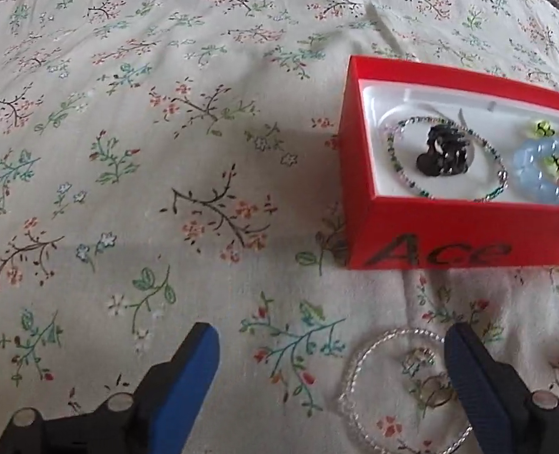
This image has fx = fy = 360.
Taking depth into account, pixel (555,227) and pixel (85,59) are 35 centimetres apart.
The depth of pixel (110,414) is 7 centimetres.
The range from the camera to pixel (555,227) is 13 centimetres.
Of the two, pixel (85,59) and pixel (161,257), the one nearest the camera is pixel (161,257).
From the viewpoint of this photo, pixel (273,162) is 20 centimetres away.
